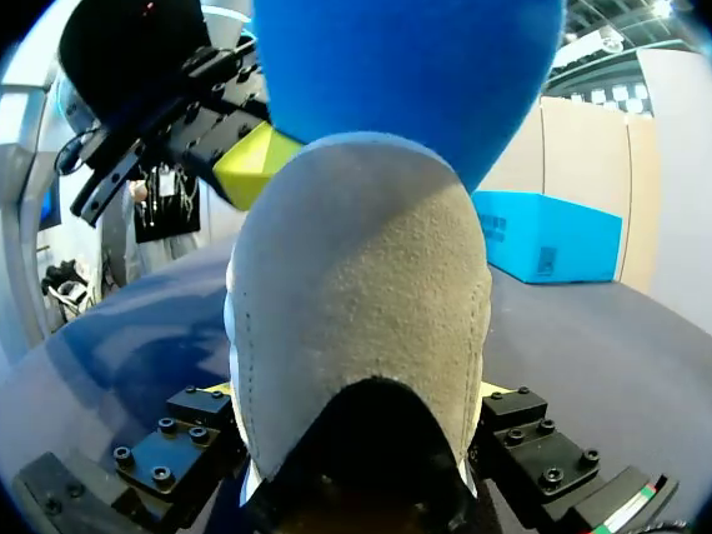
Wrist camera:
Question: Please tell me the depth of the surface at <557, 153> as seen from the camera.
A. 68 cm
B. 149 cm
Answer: B.

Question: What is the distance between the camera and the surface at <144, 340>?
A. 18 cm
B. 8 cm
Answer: A.

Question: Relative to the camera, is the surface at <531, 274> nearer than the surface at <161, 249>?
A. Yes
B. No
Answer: A.

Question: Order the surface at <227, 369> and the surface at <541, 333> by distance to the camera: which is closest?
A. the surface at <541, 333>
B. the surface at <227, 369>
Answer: B.

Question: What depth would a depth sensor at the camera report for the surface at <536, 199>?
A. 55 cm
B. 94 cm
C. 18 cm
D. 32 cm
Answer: D.

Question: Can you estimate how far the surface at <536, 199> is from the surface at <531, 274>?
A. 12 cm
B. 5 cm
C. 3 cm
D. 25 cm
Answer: A.

